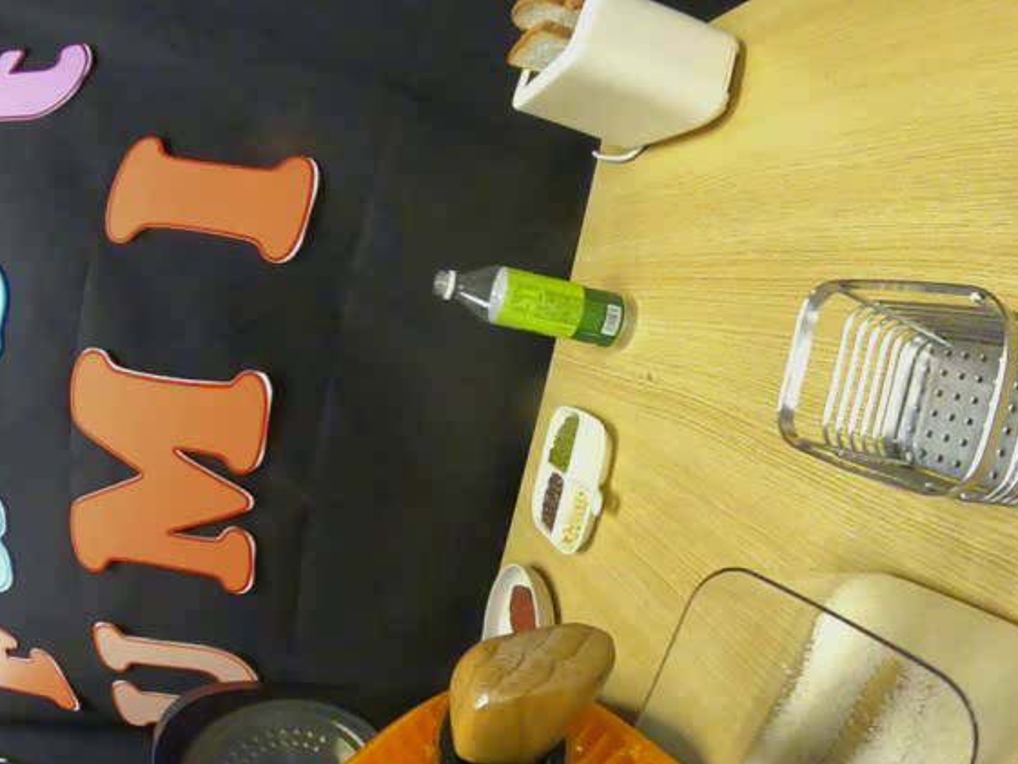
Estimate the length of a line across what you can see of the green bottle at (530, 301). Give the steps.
Actual span ≈ 19.0 cm
Edge pixels: (433, 281), (624, 321)
Span in pixels = √((624 - 433)² + (321 - 281)²) = 195 px
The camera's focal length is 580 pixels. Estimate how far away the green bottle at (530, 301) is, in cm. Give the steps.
Depth = focal length × actual span / span in pixels = 580 × 19.0 / 195 = 56.5 cm
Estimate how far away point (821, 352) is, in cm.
32.2
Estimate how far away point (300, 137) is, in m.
0.638
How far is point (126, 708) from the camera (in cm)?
83.1
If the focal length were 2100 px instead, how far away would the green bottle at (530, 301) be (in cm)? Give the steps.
Depth = focal length × actual span / span in pixels = 2100 × 19.0 / 195 = 204.6 cm
